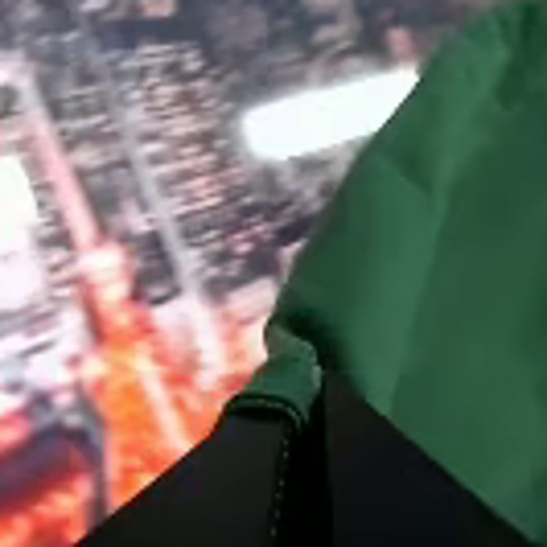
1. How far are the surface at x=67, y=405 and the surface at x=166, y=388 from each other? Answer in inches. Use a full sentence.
The 3D distance between the surface at x=67, y=405 and the surface at x=166, y=388 comes to 2.3 inches.
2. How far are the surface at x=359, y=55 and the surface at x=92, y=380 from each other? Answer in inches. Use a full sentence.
The 3D distance between the surface at x=359, y=55 and the surface at x=92, y=380 comes to 13.1 inches.
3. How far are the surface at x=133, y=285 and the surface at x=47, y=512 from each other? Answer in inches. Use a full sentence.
The 3D distance between the surface at x=133, y=285 and the surface at x=47, y=512 comes to 4.9 inches.
